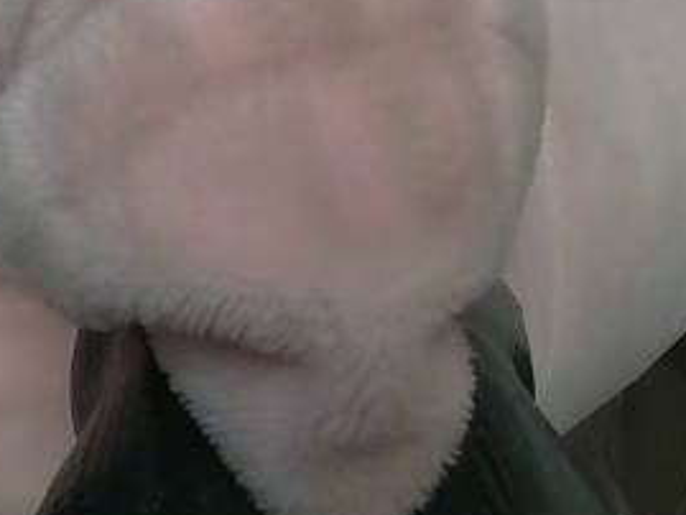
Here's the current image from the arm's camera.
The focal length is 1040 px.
Estimate the distance between the camera and pixel <70, 65>. I need it in centimeters. -> Approx. 6cm.
What's the distance from my viewpoint to pixel <110, 90> (centimeters)? -> Approx. 6cm.
Which is closer: pixel <44, 103>, pixel <613, 11>? -> Pixel <44, 103>.
what is distance of pixel <350, 131> to the camera
I need it in centimeters. -> Approx. 6cm.
How much distance lies between pixel <613, 11> and pixel <350, 131>, point to point (centimeters)? -> Approx. 10cm.
What depth does the camera see pixel <138, 98> at (centimeters)? -> Approx. 6cm.
